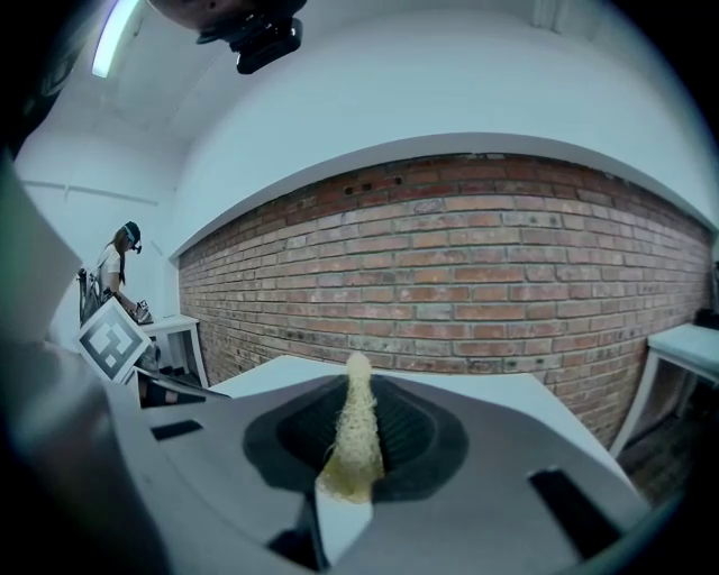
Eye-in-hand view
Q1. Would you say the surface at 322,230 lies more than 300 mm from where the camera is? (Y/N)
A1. Y

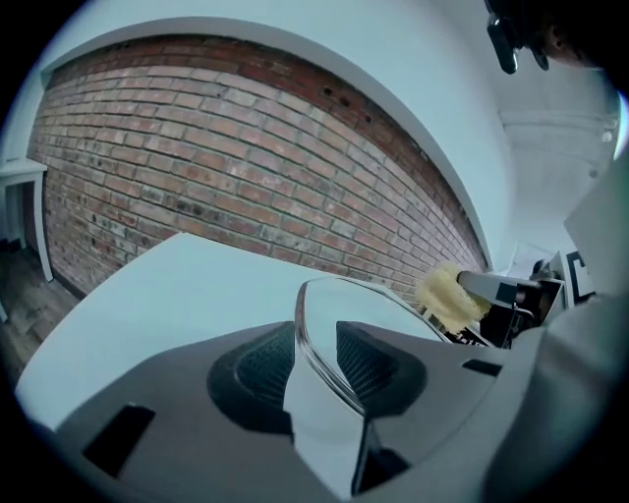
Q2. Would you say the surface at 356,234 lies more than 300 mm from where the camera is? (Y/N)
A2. Y

